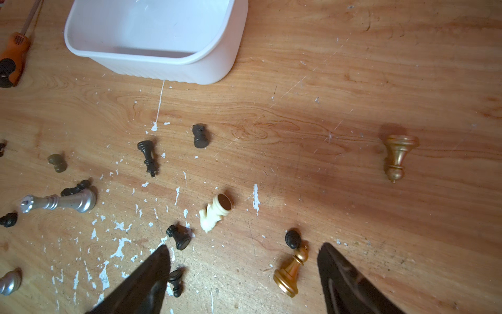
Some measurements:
Question: Suppose the small black pawn at (x=182, y=238) is rotated so it points at the gold pawn at (x=400, y=144). Does it then point left or right in the camera's view?
1. right
2. left
Answer: 1.

Question: Reading this photo right to left, which comes first, the gold pawn at (x=400, y=144) or the small black pawn at (x=182, y=238)?
1. the small black pawn
2. the gold pawn
Answer: 2.

Question: If the picture were mirrored top-to-bottom, would the gold pawn at (x=400, y=144) then sit nearer the top edge than the small black pawn at (x=182, y=238)?
1. yes
2. no
Answer: 2.

